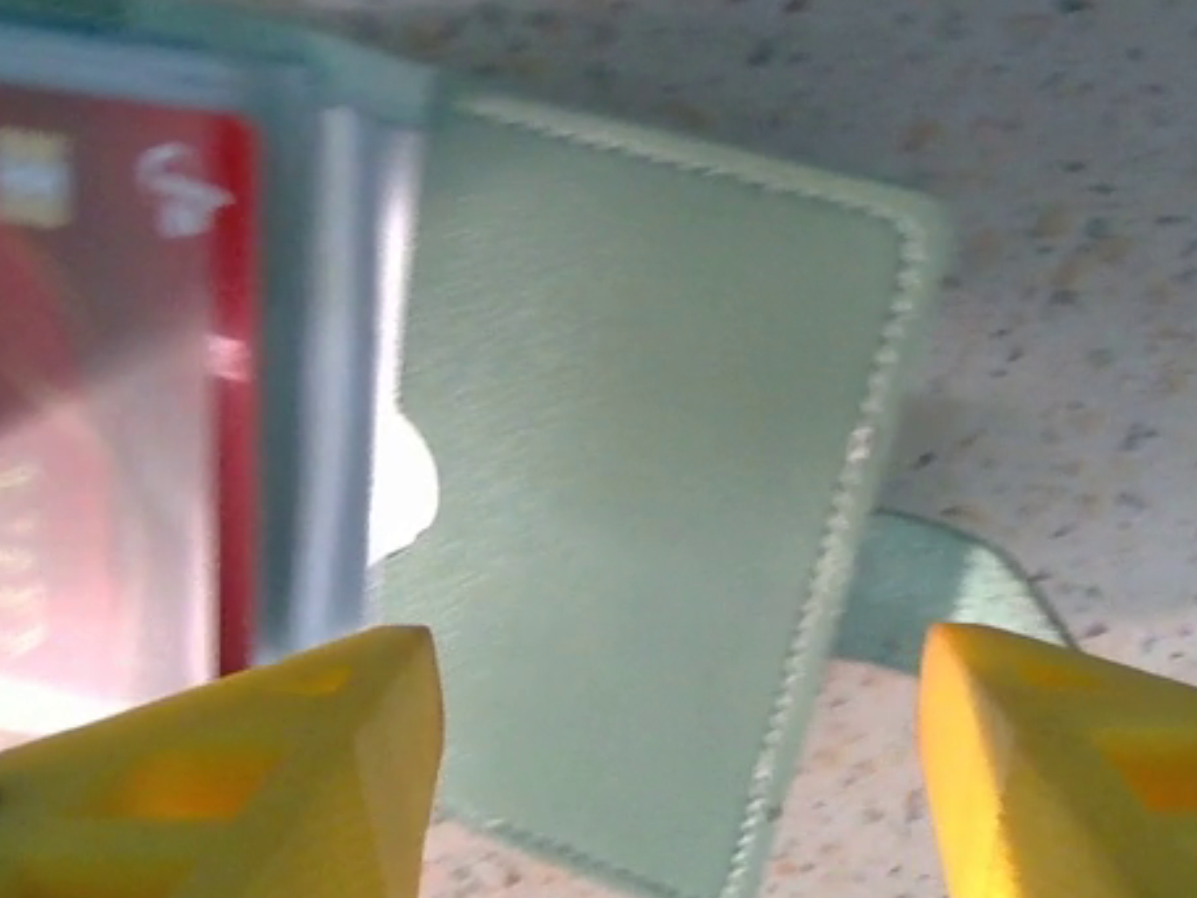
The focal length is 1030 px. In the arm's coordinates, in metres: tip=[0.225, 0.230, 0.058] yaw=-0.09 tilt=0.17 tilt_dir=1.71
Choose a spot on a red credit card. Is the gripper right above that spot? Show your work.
Red credit card: at (40, 255)
Going straight down, the gripper lands at: (690, 450)
Gap right in the picture ≈ -0.077 m
Gap up in the picture ≈ 0.031 m
Picture right, in the arm's axes = (cos(yaw), sin(yaw)) = (cos(-0.09), sin(-0.09)) = (0.996, -0.090)
Picture up, in the arm's axes = (-sin(yaw), cos(yaw)) = (0.090, 0.996)
Move = gap right × picture right + gap up × picture up = -0.077 × (0.996, -0.090) + 0.031 × (0.090, 0.996) = (-0.074, 0.038) m
Target = tip + move = (0.225, 0.230) + (-0.074, 0.038) = (0.151, 0.268) m
Distance to move = √((-0.074)² + 0.038²) = 0.083 m
Lined up (within 0.02 m)? 0.083 ≥ 0.02, so no
